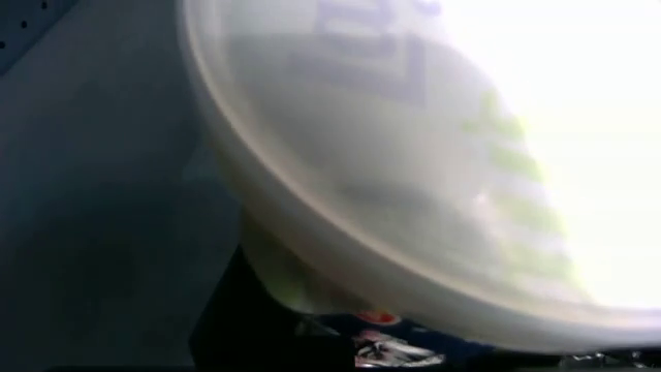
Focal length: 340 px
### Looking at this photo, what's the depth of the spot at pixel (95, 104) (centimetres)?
25.0 centimetres

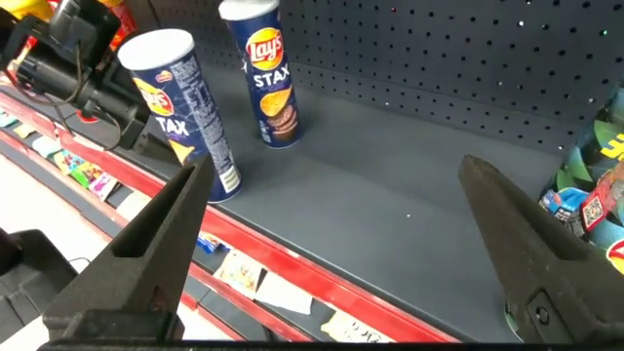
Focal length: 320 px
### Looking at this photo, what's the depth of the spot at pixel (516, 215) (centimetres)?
9.0 centimetres

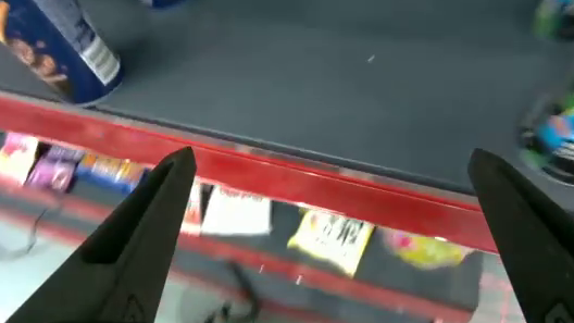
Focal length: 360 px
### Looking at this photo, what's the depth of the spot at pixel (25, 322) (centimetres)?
6.4 centimetres

